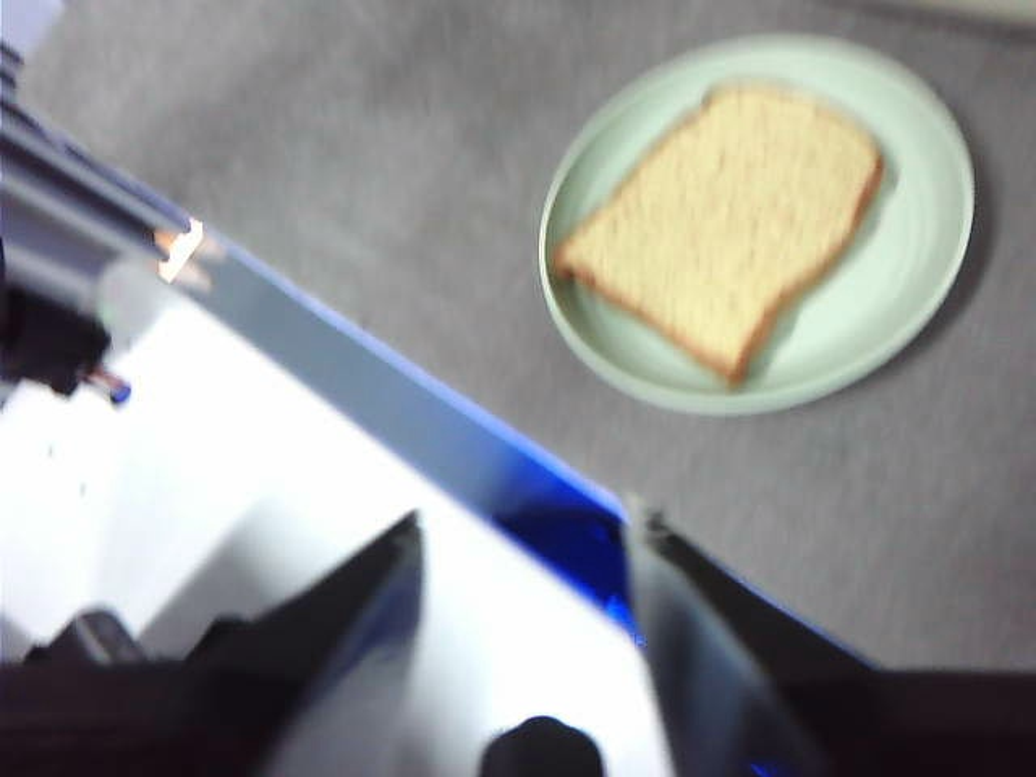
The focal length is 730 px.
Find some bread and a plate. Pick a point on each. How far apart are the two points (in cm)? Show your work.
Bread: pixel (742, 206), depth ≈ 35.0 cm
Plate: pixel (894, 275), depth ≈ 33.2 cm
Gap across the image ≈ 7.3 cm
Depth gap = 35.0 - 33.2 = 1.8 cm
Distance = √(gap across the image² + depth gap²) = √(7.3² + 1.8²) = 7.5 cm
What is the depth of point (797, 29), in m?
0.393
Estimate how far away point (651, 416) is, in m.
0.361
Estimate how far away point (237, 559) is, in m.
0.441
